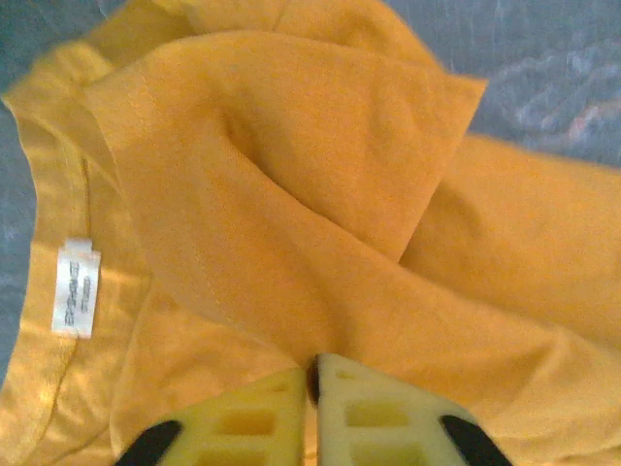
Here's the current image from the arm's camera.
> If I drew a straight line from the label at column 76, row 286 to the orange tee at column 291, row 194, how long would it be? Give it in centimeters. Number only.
10.4
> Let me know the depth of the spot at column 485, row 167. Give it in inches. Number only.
7.0
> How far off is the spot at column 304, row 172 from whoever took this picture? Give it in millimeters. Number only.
160
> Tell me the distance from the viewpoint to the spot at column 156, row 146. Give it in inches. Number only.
5.9
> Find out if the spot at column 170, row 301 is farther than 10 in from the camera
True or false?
false
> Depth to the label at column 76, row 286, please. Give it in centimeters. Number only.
16.8
